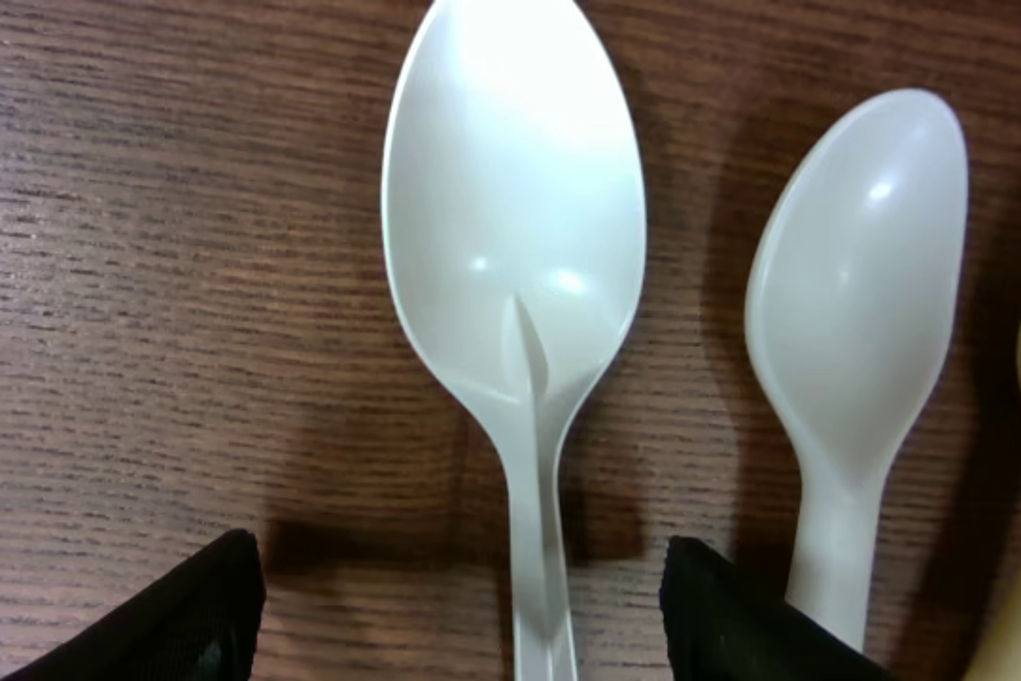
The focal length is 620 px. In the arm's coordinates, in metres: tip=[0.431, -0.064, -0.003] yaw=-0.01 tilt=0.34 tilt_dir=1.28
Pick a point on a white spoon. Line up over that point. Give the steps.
White spoon: pixel (859, 254)
Where the gripper would land: (455, 539)
Error right in the picture ~ 0.061 m
Error up in the picture ~ 0.049 m
Picture right, in the arm's axes = (cos(yaw), sin(yaw)) = (cos(-0.01), sin(-0.01)) = (1.000, -0.010)
Picture up, in the arm's axes = (-sin(yaw), cos(yaw)) = (0.010, 1.000)
Move = error right * picture right + error up * picture up = 0.061 * (1.000, -0.010) + 0.049 * (0.010, 1.000) = (0.061, 0.048) m
Target = tip + move = (0.431, -0.064) + (0.061, 0.048) = (0.492, -0.016) m
Distance to move = sqrt(0.061**2 + 0.048**2) = 0.078 m
Already lined up (within 0.02 m)? 0.078 >= 0.02, so no
